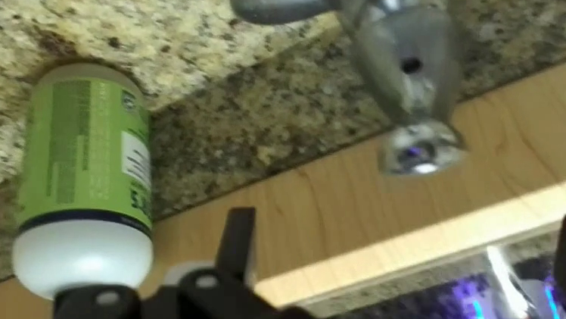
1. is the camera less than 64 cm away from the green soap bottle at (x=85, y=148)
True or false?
true
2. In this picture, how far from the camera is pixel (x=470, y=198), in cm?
The depth is 24.3 cm.
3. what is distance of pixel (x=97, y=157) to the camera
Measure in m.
It's 0.281 m away.
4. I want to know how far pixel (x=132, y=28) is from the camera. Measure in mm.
Estimated at 305 mm.
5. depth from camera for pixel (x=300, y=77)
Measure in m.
Depth: 0.317 m.
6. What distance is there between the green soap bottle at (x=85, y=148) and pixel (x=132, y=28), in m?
About 0.071 m, straight-line.
